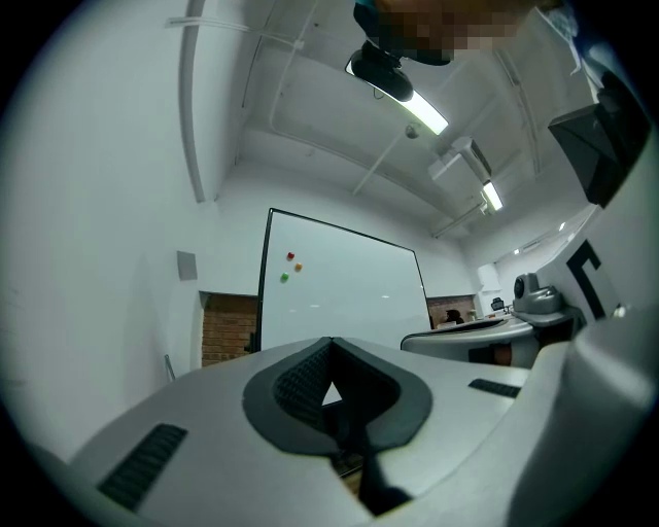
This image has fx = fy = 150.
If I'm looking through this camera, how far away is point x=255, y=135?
139.7 cm
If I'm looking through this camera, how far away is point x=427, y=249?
279.1 cm
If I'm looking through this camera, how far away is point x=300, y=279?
65.5 cm
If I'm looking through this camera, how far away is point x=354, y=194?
226.6 cm
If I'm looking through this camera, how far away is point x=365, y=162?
192.3 cm
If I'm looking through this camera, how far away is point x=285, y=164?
180.9 cm
